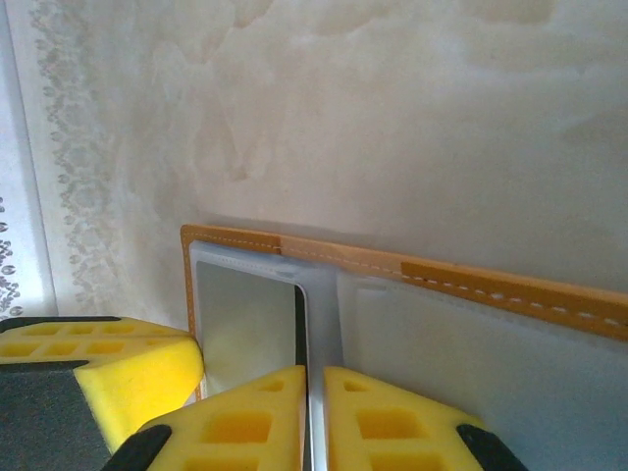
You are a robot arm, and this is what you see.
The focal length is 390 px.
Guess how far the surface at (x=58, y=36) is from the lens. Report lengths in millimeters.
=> About 279 mm.
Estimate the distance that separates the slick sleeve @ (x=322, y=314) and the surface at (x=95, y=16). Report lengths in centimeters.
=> About 21.8 cm.
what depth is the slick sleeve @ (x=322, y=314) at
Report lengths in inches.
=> About 3.7 in.
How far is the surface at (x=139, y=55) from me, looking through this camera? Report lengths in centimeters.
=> About 17.1 cm.
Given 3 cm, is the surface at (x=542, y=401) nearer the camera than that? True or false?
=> False.
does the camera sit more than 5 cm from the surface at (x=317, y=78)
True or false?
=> True.
